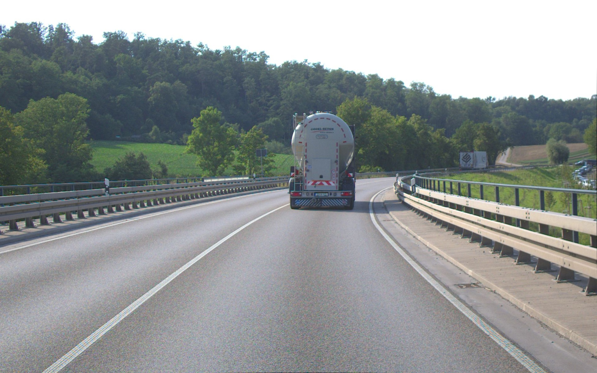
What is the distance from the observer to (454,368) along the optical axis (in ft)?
24.5

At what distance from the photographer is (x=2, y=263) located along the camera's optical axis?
15.2 meters

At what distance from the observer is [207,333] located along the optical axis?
9108 millimetres

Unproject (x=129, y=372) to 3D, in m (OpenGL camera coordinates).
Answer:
(-1.14, -1.29, -7.29)

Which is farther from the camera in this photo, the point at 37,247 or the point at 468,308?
the point at 37,247

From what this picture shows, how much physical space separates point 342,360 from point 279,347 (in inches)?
25.0

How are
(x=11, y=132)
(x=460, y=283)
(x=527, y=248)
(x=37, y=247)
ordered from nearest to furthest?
(x=460, y=283) → (x=527, y=248) → (x=37, y=247) → (x=11, y=132)

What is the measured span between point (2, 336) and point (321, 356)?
278cm

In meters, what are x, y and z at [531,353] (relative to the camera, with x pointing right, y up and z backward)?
(1.79, -1.29, -8.12)

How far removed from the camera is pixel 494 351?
8.35 meters

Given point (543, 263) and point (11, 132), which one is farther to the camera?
point (11, 132)

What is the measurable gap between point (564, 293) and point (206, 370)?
16.5 ft

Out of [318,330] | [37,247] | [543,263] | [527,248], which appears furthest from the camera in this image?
[37,247]

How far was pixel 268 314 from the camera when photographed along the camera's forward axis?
10.1m

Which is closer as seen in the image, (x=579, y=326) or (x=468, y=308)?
(x=579, y=326)

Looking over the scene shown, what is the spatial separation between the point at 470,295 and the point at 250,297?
2499 mm

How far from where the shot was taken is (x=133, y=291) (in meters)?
12.0

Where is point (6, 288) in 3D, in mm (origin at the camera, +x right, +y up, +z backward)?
(-3307, -1196, -12160)

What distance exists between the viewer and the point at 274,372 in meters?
7.38

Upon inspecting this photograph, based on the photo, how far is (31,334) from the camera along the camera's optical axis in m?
8.82

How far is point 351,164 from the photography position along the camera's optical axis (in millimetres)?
42071

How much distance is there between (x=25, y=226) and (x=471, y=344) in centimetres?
1621

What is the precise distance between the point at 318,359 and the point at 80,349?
72.1 inches
